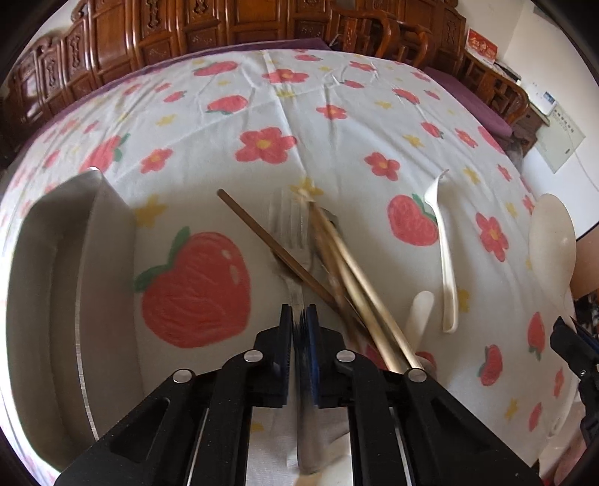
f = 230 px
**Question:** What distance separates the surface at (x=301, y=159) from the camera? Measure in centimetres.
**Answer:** That's 18.5cm.

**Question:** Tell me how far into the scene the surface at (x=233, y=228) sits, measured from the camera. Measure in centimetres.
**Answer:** Somewhere near 15.2cm.

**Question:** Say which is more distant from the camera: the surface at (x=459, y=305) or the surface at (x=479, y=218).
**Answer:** The more distant is the surface at (x=479, y=218).

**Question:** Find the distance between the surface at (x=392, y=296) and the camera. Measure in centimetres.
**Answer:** Depth: 14.1cm.

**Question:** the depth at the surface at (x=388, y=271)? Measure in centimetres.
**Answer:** Estimated at 14.8cm.

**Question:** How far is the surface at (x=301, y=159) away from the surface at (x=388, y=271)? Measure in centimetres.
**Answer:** The distance is about 11.6cm.

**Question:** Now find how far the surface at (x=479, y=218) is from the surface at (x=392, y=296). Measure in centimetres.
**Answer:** Approximately 14.3cm.

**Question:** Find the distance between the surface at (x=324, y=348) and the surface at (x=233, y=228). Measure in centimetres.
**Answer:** Close to 10.2cm.

